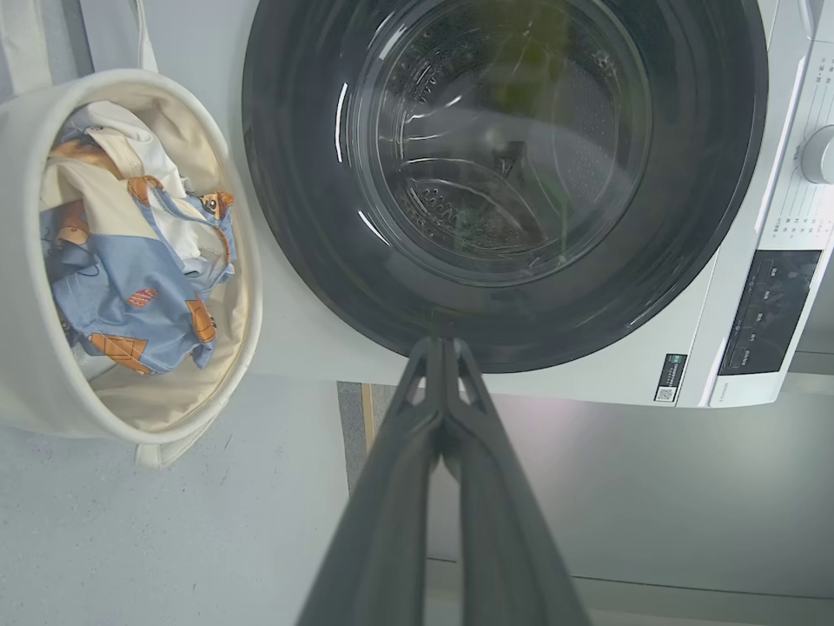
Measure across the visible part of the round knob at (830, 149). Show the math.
True size ≈ 5.8 cm
Opposite edges: (828, 184), (832, 124)
Apparent size = √((832 − 828)² + (184 − 124)²) = 60 px
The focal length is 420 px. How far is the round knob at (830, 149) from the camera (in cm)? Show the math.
Distance from the camera = focal length × true size / apparent size = 420 × 5.8 / 60 = 40.6 cm
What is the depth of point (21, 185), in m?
0.239
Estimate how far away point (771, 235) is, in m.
0.438
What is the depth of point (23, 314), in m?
0.259
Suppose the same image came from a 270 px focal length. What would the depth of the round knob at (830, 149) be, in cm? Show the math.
Distance from the camera = focal length × true size / apparent size = 270 × 5.8 / 60 = 26.1 cm
